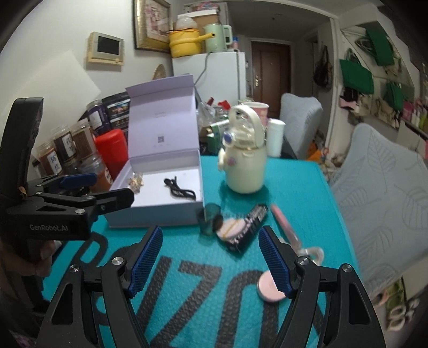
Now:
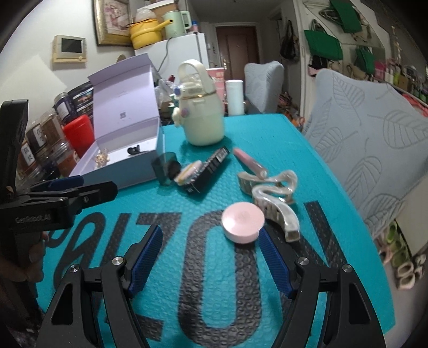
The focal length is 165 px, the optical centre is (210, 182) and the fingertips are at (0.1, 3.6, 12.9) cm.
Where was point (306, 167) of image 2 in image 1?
[330, 232]
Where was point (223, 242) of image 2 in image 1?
[255, 299]
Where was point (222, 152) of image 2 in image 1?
[262, 211]
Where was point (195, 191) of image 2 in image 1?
[237, 250]
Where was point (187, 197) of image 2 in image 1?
[227, 252]
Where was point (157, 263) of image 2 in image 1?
[198, 312]
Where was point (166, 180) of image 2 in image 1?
[207, 229]
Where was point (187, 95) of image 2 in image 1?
[237, 145]
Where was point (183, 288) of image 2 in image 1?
[219, 337]
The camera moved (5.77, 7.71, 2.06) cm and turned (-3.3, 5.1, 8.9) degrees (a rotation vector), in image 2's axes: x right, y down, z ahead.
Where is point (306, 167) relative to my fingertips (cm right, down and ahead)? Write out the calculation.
In image 1: (330, 232)
Lens distortion: too large to triangulate
Estimated depth: about 26.2 cm
Right of the camera: about 17.3 cm
Down from the camera: about -2.8 cm
From the fingertips = (right, down, depth) - fingertips = (17.3, -2.8, 26.2) - (0.1, 3.6, 12.9) = (17.2, -6.4, 13.3) cm
Is that point where the fingertips would close? no
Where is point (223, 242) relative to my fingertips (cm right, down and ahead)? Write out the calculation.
In image 1: (255, 299)
Lens distortion: too large to triangulate
Estimated depth: about 18.4 cm
Right of the camera: about 1.5 cm
Down from the camera: about 7.0 cm
From the fingertips = (right, down, depth) - fingertips = (1.5, 7.0, 18.4) - (0.1, 3.6, 12.9) = (1.4, 3.4, 5.5) cm
Is that point where the fingertips would close? no
